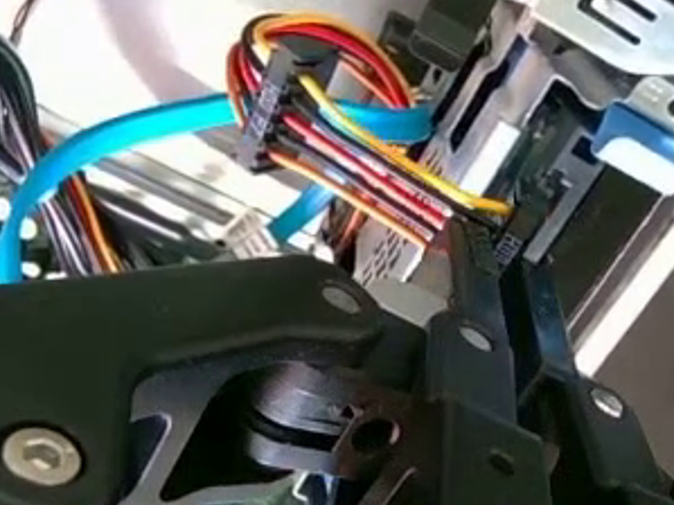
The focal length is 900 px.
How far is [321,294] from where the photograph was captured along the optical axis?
0.117m

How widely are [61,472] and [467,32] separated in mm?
92

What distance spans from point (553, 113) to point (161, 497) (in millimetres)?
102

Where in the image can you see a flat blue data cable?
(109, 149)

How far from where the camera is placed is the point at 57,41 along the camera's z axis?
310 millimetres

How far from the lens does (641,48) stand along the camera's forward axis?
137 millimetres

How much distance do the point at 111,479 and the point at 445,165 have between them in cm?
13.2

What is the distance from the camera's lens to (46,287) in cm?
9.4

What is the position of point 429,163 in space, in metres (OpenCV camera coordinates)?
(0.022, -0.020, 0.210)

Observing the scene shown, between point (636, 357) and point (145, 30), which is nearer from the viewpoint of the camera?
point (636, 357)

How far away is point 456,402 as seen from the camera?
0.332 ft

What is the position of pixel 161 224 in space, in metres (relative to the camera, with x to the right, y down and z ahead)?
(-0.063, -0.010, 0.334)

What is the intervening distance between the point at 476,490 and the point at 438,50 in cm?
7.5

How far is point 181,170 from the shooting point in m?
0.327

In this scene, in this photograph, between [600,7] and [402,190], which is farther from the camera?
[402,190]

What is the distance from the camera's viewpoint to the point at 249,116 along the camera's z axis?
0.158 meters

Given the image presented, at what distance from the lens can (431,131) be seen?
218 millimetres

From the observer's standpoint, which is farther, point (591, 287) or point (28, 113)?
point (28, 113)
